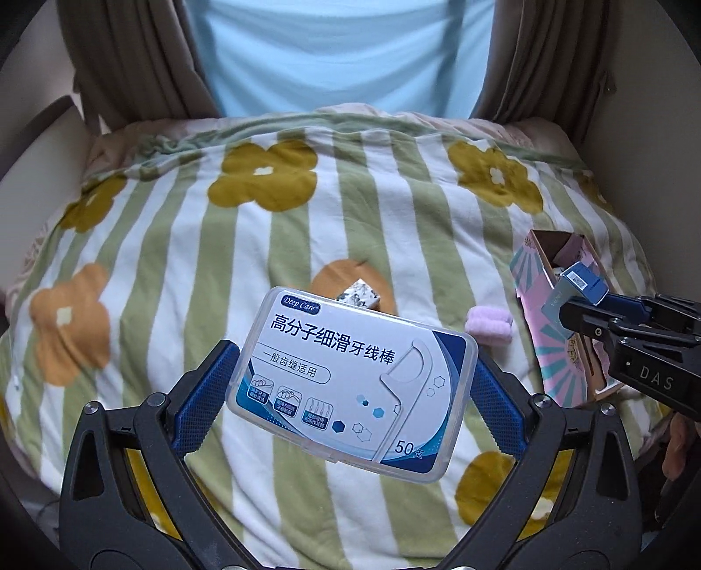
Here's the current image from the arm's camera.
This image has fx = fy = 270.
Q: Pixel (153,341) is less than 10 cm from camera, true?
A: no
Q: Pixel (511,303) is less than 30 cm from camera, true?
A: no
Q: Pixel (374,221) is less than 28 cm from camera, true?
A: no
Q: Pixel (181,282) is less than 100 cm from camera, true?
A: yes
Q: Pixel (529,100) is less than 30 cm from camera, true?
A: no
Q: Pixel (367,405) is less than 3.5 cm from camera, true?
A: no
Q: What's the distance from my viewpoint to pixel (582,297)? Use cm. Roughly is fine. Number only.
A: 13
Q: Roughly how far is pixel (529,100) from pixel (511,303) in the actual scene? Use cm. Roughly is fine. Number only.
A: 87
